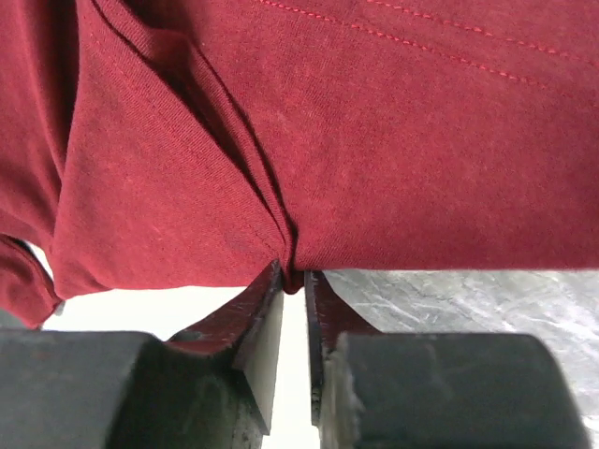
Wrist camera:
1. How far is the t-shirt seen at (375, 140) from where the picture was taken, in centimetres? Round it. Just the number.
12
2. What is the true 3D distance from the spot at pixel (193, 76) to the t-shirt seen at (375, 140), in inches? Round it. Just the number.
3
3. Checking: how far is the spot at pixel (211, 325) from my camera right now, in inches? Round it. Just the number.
3
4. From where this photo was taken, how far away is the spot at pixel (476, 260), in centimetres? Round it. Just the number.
12
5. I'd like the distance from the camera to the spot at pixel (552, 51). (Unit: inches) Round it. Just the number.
4
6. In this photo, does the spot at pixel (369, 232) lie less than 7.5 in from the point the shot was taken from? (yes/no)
Yes
